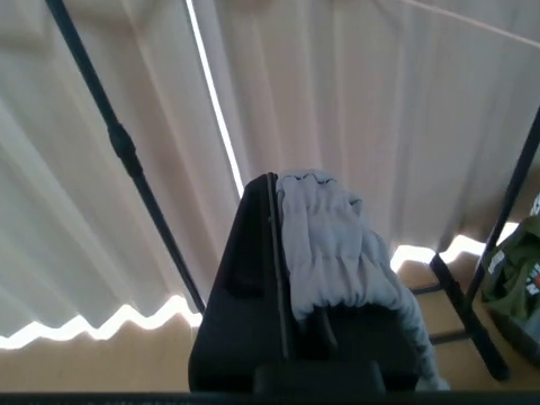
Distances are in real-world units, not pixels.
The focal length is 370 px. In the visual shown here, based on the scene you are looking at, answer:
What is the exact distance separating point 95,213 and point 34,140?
23.6cm

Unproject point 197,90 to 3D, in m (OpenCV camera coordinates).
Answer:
(-0.145, -0.224, 0.730)

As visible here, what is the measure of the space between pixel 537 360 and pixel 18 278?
1.445 meters

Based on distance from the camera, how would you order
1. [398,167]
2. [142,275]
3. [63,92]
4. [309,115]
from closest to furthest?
[63,92], [309,115], [398,167], [142,275]

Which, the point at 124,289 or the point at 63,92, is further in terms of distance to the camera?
the point at 124,289

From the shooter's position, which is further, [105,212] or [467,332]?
[467,332]

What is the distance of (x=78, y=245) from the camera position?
1034 millimetres

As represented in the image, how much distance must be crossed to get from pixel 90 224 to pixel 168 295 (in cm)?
43.9

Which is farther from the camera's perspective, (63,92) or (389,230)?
(389,230)

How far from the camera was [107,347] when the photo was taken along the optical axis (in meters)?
1.236

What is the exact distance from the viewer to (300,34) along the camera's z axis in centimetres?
68.7

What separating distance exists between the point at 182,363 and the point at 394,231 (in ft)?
2.585

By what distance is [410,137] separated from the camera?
923 mm

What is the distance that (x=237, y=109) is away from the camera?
2.472 ft

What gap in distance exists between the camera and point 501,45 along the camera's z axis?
79.1 cm

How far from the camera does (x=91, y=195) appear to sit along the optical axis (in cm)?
86.9

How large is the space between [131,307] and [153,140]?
72.2cm

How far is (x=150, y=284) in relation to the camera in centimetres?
117.3

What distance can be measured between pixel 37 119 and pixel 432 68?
83.1 centimetres

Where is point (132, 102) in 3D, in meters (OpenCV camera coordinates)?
(-0.285, -0.206, 0.748)

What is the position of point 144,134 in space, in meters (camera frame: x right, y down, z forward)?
(-0.278, -0.151, 0.803)

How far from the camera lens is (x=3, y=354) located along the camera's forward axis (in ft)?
4.178

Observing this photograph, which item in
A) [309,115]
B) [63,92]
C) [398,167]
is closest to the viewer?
[63,92]
